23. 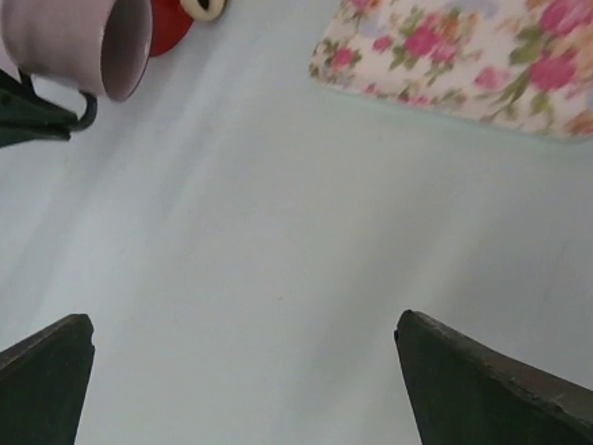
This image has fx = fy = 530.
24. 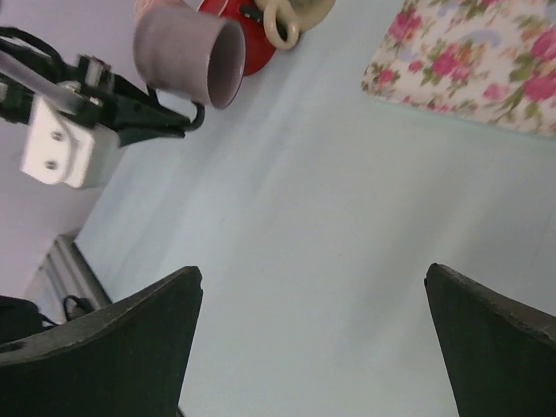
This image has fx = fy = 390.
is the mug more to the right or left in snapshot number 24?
left
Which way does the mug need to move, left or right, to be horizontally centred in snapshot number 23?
right
